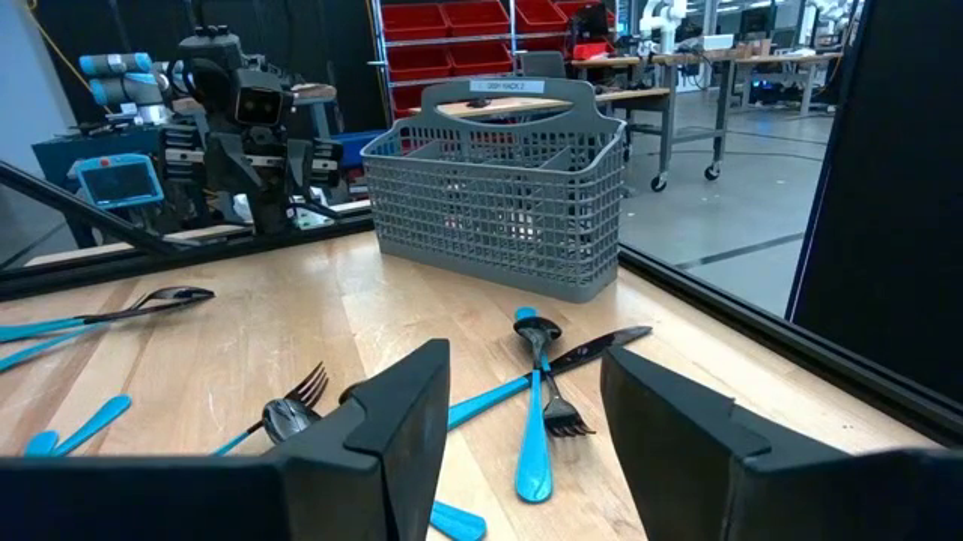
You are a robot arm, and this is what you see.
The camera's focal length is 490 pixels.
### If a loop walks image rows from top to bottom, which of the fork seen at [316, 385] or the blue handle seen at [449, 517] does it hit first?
the fork

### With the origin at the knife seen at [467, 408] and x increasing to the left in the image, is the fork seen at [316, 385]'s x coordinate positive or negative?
positive

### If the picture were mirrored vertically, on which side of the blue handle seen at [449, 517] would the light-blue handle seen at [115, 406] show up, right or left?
left

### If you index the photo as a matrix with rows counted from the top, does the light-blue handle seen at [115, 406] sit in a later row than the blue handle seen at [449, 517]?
no

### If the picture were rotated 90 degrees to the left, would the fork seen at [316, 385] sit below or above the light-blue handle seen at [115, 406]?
above

